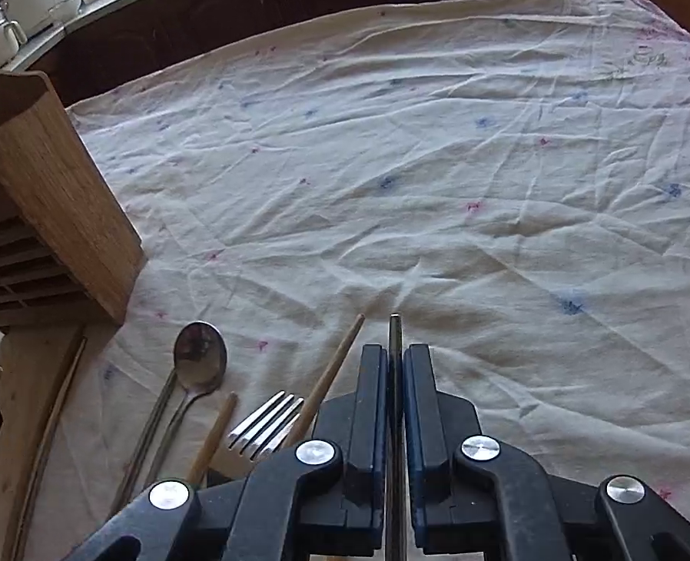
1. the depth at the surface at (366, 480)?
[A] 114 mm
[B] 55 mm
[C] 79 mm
[C] 79 mm
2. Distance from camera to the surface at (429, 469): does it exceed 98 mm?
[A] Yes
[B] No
[B] No
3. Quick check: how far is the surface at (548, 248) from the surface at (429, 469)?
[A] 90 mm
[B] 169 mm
[B] 169 mm
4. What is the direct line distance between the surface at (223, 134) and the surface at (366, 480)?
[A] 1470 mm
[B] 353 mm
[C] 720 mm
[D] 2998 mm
[B] 353 mm
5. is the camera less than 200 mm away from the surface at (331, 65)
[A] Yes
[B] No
[B] No
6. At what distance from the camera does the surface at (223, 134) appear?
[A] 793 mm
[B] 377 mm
[B] 377 mm
